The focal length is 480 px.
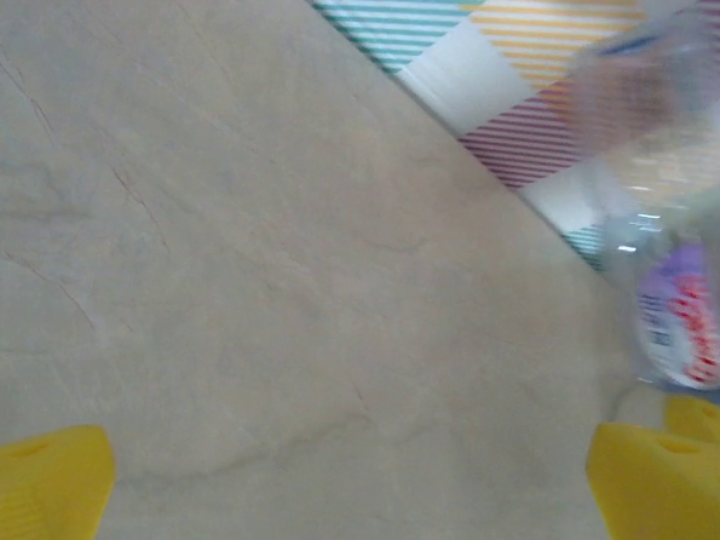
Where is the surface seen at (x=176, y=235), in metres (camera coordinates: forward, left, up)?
(0.255, 0.100, 0.019)

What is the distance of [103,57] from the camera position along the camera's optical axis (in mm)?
252

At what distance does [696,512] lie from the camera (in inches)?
2.66

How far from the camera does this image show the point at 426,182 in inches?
15.69

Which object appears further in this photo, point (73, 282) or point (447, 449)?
point (447, 449)

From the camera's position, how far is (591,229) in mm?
510

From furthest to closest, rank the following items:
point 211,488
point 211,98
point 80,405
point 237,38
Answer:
point 237,38 > point 211,98 > point 211,488 > point 80,405

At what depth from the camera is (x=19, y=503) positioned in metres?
0.067

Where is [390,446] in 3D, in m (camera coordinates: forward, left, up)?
(0.313, -0.020, -0.116)

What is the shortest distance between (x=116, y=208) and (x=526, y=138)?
34.5 cm

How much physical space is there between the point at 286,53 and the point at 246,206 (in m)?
0.126

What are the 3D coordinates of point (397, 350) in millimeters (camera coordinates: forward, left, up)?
(336, -26, -57)

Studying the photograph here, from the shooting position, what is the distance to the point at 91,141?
0.238 metres

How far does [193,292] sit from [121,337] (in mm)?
43

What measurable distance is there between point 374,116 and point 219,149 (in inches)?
5.62

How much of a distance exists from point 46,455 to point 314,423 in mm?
218

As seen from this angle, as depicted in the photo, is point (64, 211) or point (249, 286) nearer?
point (64, 211)

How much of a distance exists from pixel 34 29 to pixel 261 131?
0.423ft

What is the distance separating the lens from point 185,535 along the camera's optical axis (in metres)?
0.224

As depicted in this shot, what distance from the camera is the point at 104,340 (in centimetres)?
22.2

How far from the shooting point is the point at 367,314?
326mm

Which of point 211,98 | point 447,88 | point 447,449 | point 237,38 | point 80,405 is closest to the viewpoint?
point 80,405

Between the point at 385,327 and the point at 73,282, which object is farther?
the point at 385,327
